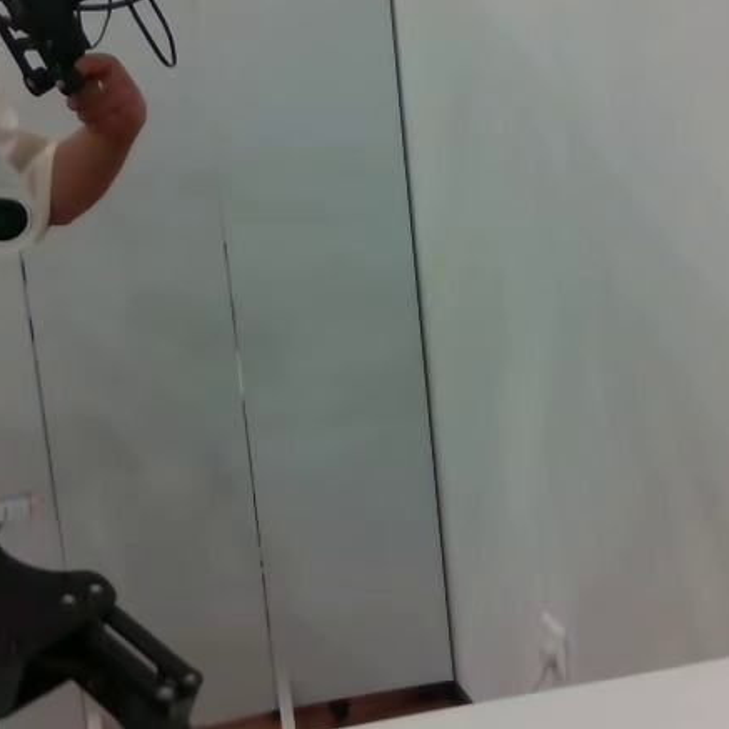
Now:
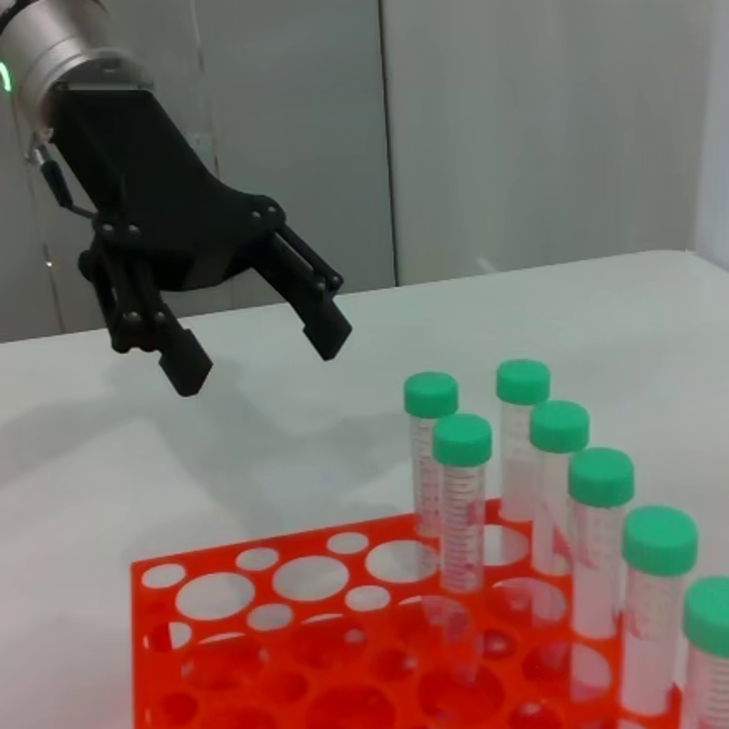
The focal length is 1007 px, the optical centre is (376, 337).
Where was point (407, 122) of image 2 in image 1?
[461, 474]
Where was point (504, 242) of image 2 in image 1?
[582, 611]
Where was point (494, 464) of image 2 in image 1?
out of view
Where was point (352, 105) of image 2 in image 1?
[402, 457]
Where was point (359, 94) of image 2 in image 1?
[408, 445]
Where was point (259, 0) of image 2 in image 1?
[304, 357]
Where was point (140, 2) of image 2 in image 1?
[184, 364]
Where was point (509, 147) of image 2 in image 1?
[578, 503]
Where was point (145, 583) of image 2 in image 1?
out of view
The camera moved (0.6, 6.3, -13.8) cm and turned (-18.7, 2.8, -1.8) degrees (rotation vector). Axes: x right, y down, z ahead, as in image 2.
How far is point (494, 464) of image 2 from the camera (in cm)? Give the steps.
In image 1: out of view, so can't triangulate
Depth ≈ 58.8 cm
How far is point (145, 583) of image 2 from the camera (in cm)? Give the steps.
In image 1: out of view, so can't triangulate
Depth ≈ 40.3 cm
